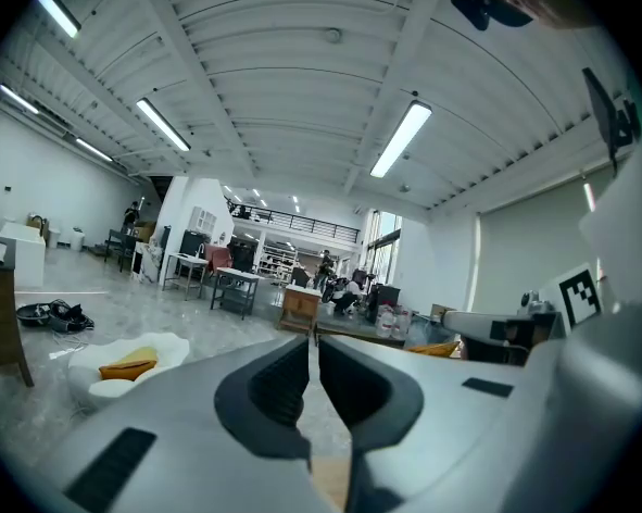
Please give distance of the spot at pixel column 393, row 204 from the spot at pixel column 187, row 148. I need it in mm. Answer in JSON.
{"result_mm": 4118}
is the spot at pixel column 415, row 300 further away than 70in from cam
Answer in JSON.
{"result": true}
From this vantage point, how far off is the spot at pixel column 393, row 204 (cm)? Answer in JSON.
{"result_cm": 331.8}
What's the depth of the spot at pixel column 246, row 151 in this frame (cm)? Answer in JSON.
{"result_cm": 248.9}
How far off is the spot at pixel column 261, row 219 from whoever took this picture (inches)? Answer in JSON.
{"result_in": 215.9}
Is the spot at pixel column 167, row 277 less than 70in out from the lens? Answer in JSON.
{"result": false}
